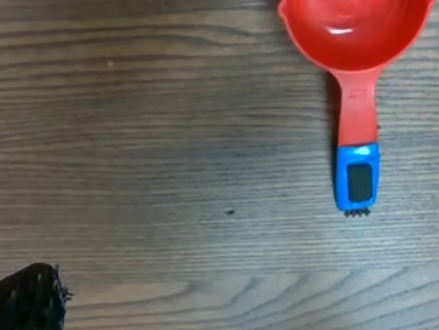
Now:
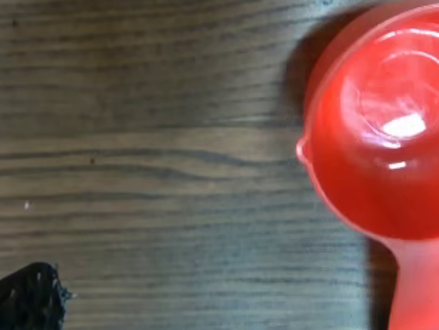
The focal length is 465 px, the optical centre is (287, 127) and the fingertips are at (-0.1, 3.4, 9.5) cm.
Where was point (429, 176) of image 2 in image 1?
[364, 37]
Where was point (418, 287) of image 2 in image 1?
[354, 107]
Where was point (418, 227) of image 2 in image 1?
[354, 64]
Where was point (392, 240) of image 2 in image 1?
[337, 71]
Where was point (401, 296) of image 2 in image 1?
[344, 114]
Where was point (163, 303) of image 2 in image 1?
[194, 132]
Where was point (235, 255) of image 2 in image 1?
[242, 98]
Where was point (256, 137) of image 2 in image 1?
[256, 16]
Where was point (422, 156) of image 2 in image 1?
[359, 25]
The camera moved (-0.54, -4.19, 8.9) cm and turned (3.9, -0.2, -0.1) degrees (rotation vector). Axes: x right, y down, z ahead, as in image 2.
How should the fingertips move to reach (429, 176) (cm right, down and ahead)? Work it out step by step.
Match in image 1: (364, 37)
Lens distortion: small
Without the rotation = (364, 37) rotated by (-3.9, 0.2, 0.1) degrees = (365, 70)
Shift in y = 70 - 176 = -106 px
Pixels from centre = 70 - 127 = -57 px
Depth = (focal length · move down - pixels from centre · move ahead) / shift = (465 · (-4.19) - (-57) · 8.9) / (-106) = (-1948.35 - (-507.3)) / (-106) = -1441.05 / (-106) = 13.6 cm
Right of the camera = (x - centre x) · depth / focal length = (429 - 287) · 13.6 / 465 = 4.2 cm
Down from the camera = (y - centre y) · depth / focal length = (176 - 127) · 13.6 / 465 = 1.4 cm
From the fingertips = (right, down, depth) - fingertips = (4.2, 1.4, 13.6) - (-0.1, 3.4, 9.5) = (4.3, -2.0, 4.1) cm
If I closed now, would that point be between the fingertips? no
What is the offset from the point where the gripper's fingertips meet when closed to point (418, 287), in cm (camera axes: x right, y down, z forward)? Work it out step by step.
Match in image 1: (354, 107)
Lens distortion: small
Without the rotation = (354, 107) rotated by (-3.9, 0.2, 0.1) degrees = (356, 139)
Shift in y = 139 - 287 = -148 px
Pixels from centre = 139 - 127 = 12 px
Depth = (focal length · move down - pixels from centre · move ahead) / shift = (465 · (-4.19) - 12 · 8.9) / (-148) = (-1948.35 - 106.8) / (-148) = -2055.15 / (-148) = 13.9 cm
Right of the camera = (x - centre x) · depth / focal length = (418 - 287) · 13.9 / 465 = 3.9 cm
Down from the camera = (y - centre y) · depth / focal length = (287 - 127) · 13.9 / 465 = 4.8 cm
From the fingertips = (right, down, depth) - fingertips = (3.9, 4.8, 13.9) - (-0.1, 3.4, 9.5) = (4.0, 1.4, 4.4) cm
If I closed now, would that point be between the fingertips? no
